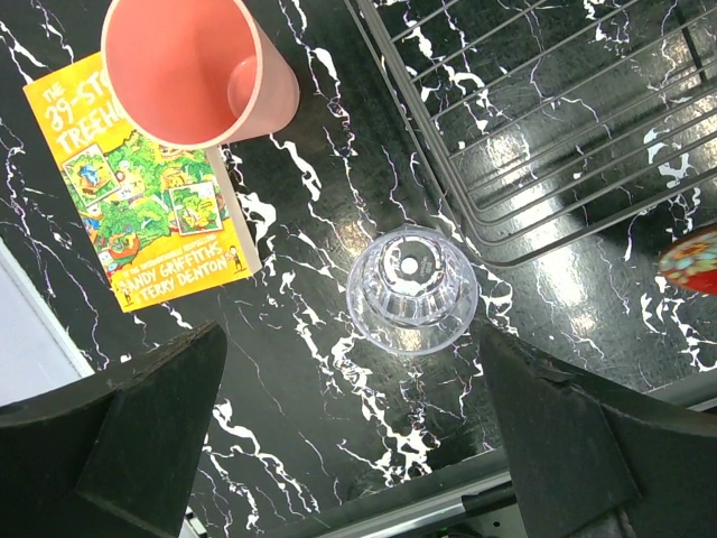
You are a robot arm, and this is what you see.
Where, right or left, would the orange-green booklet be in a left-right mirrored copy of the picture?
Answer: Right
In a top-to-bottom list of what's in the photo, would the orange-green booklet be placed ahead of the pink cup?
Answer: No
